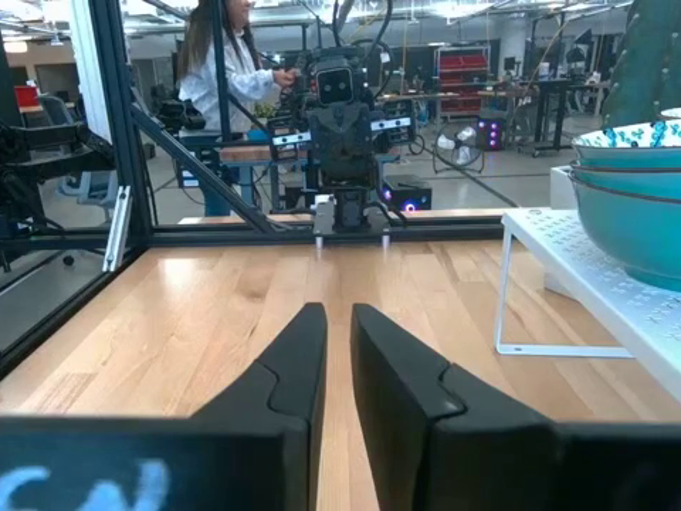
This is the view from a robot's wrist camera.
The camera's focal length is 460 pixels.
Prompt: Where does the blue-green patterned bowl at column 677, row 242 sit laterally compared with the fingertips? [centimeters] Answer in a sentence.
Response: I need to move sideways to line up with the blue-green patterned bowl at column 677, row 242, and the move is 17.0 cm to the right.

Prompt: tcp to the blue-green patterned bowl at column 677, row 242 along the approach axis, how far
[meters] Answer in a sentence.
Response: The remaining forward travel before the fingers are even with the blue-green patterned bowl at column 677, row 242 is 0.111 m.

